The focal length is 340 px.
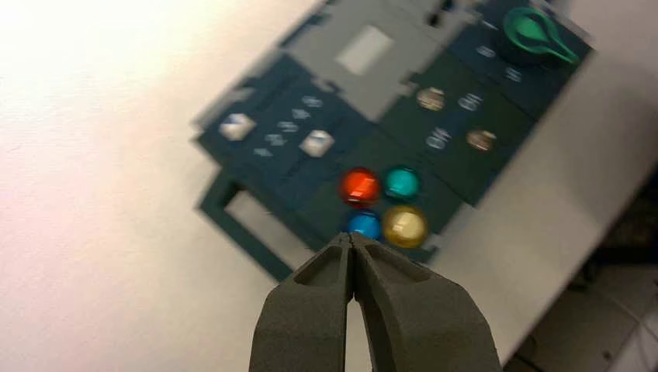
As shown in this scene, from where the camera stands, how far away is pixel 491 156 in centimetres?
28.4

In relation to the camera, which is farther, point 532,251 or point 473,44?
point 532,251

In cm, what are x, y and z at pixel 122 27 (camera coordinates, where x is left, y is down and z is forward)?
(23.5, -18.3, 38.0)

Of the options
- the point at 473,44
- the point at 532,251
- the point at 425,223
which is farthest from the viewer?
the point at 532,251

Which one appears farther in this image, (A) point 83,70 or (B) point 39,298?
(A) point 83,70

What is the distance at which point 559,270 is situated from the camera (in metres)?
0.35

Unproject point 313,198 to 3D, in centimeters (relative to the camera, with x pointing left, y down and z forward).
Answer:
(1.1, 0.9, 26.6)

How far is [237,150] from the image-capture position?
269 millimetres

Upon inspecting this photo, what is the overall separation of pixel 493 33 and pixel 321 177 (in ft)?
0.69

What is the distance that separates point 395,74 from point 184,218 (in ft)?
0.81

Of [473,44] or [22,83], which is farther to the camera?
[22,83]

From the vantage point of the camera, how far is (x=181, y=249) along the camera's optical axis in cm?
33.5

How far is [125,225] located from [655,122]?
0.61 metres

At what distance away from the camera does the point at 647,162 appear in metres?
0.39

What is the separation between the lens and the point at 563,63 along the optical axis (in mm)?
301

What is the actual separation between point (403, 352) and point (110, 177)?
1.208 ft

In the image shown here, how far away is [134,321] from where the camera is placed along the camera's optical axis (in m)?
0.32

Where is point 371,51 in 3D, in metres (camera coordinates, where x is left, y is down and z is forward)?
(-0.038, -0.121, 0.297)

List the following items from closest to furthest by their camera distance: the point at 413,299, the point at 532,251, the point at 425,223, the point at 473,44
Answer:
the point at 413,299
the point at 425,223
the point at 473,44
the point at 532,251

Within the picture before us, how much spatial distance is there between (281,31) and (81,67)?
0.735ft

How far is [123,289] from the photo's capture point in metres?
0.32

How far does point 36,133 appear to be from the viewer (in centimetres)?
34.9

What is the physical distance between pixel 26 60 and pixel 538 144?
578 mm
